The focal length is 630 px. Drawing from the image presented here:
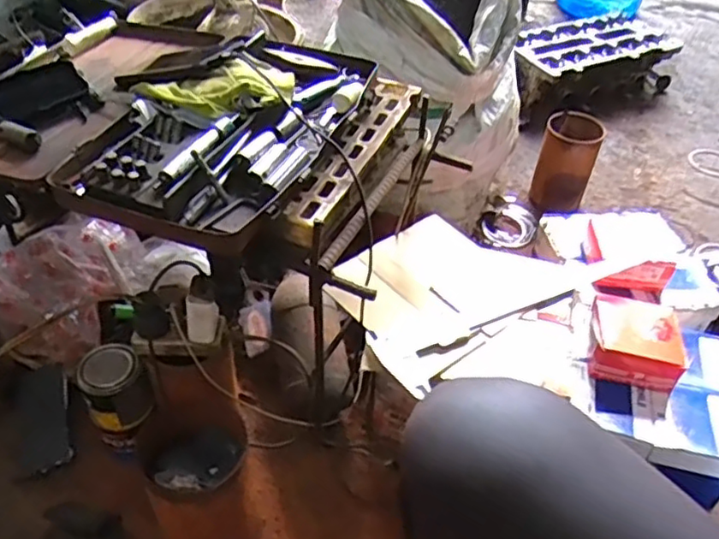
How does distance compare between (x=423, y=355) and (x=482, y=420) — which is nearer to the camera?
(x=482, y=420)

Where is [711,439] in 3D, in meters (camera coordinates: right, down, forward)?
(0.406, 0.196, 0.728)

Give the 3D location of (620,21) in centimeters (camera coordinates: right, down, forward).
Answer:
(69.4, -65.7, 167.5)

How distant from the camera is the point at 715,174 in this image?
130.3cm

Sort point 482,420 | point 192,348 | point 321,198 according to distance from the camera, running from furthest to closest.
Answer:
point 192,348 > point 321,198 > point 482,420

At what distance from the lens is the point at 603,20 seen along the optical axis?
1.691m

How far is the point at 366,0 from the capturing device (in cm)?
97.6

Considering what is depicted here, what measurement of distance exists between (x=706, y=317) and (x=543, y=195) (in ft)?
1.321

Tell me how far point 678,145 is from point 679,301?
2.118ft

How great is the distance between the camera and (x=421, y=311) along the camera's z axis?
74.3 cm

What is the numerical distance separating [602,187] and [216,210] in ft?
2.980

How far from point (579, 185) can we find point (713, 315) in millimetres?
363

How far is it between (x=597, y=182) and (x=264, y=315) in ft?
2.468

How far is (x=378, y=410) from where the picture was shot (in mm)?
798

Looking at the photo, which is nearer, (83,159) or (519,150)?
(83,159)

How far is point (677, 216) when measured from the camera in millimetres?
1201

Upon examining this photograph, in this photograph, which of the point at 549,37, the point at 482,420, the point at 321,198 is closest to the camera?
the point at 482,420

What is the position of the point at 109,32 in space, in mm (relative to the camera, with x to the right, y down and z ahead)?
(-338, -320, 853)

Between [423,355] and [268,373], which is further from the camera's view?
[268,373]

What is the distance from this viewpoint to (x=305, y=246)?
613mm

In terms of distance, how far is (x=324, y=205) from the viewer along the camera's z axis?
2.048 ft

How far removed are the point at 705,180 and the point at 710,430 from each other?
72.7 centimetres

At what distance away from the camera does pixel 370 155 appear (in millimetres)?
691
